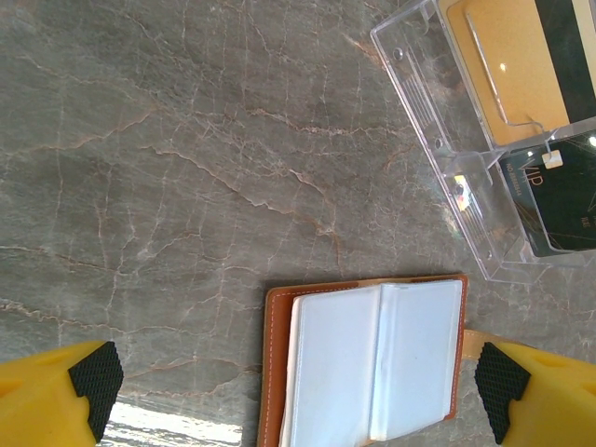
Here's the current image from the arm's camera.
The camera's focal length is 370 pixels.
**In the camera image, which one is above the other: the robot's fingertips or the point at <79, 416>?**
the robot's fingertips

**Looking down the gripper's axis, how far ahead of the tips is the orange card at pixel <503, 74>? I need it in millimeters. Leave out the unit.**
141

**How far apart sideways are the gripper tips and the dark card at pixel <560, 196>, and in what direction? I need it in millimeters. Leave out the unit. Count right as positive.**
163

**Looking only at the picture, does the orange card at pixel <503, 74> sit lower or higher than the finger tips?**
higher

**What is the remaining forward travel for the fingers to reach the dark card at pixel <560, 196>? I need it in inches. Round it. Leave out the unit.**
6

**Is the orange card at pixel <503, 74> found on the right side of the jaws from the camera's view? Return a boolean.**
true

